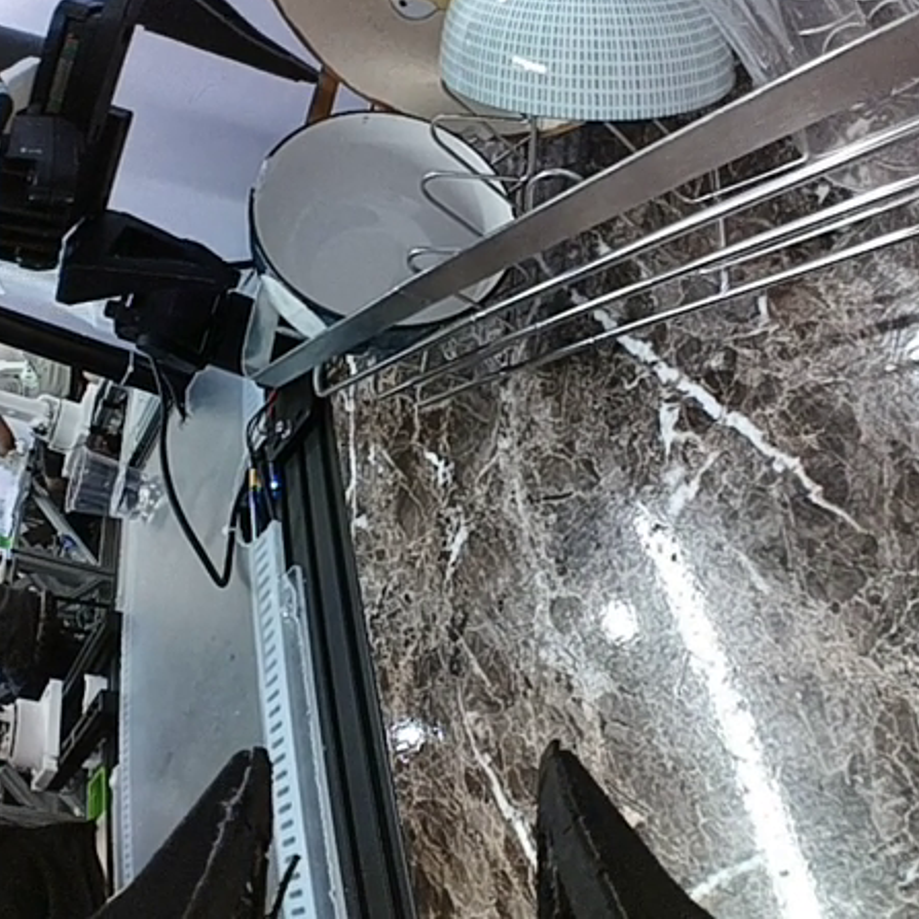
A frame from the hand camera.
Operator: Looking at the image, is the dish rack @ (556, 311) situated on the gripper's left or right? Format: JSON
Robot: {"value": "right"}
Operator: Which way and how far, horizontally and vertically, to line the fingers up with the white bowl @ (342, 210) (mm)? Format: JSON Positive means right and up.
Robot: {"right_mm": -27, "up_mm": 45}
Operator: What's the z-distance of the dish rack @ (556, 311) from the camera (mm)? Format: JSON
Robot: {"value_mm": 320}
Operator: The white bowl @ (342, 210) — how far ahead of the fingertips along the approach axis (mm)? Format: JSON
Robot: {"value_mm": 242}
